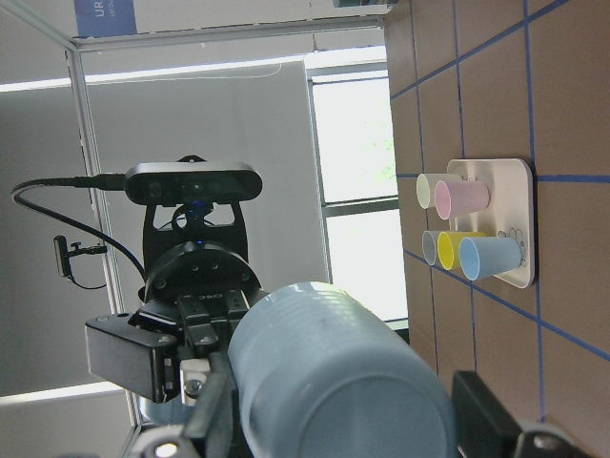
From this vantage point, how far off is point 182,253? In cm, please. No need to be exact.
Depth: 27 cm.

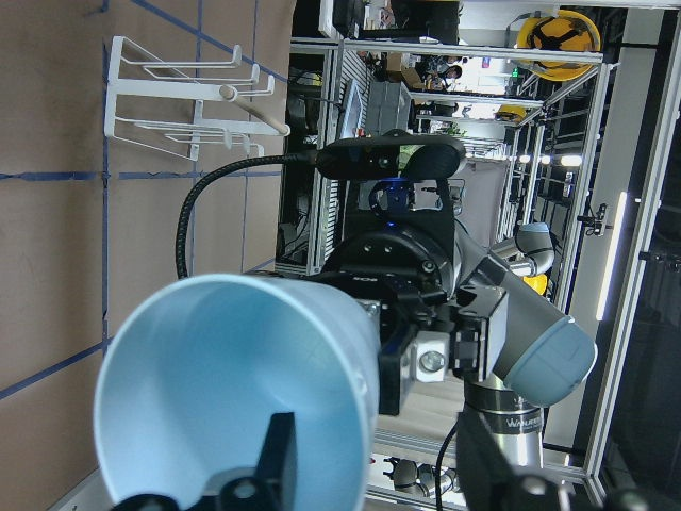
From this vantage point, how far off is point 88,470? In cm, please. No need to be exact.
Depth: 71 cm.

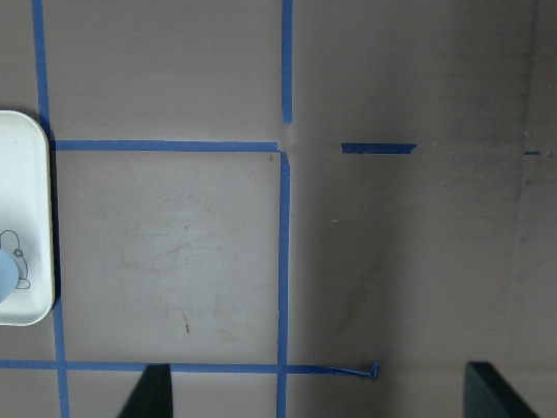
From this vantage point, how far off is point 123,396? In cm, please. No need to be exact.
Depth: 54 cm.

